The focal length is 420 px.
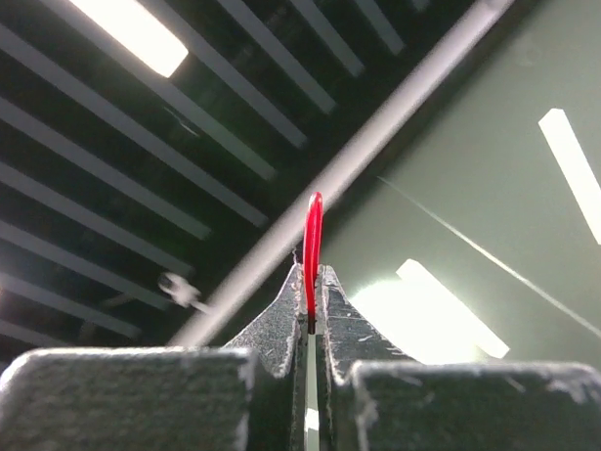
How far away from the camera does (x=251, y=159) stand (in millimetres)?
2528

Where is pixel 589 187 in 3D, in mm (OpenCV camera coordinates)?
(1280, -168, 1807)

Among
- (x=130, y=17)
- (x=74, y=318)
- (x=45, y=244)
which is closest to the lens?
(x=130, y=17)

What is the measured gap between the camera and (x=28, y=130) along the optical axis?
6.667 feet

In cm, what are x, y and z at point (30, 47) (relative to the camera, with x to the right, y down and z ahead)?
(-118.9, -78.5, 188.0)

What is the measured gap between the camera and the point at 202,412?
3.2 cm

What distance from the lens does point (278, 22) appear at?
7.843 feet

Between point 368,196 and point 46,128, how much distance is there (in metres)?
1.704

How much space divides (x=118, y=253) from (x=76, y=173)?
0.567 meters

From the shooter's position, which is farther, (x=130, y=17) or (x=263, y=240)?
(x=263, y=240)

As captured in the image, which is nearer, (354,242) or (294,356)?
(294,356)

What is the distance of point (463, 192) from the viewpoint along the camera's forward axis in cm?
214.6

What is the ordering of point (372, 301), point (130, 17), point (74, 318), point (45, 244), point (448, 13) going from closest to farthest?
point (130, 17)
point (372, 301)
point (45, 244)
point (448, 13)
point (74, 318)

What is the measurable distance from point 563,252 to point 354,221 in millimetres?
1074

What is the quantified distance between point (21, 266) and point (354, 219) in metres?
1.930

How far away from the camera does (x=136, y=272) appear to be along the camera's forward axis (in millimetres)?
2743

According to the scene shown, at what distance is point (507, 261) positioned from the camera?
1899mm

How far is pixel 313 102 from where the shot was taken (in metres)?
2.604

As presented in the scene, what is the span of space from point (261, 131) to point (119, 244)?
106.9 centimetres

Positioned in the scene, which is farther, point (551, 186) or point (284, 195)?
point (284, 195)

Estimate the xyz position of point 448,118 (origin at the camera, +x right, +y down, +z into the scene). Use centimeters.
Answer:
(84.2, -60.7, 236.9)

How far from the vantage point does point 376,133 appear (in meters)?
2.511

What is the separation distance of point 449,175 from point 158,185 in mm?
1662
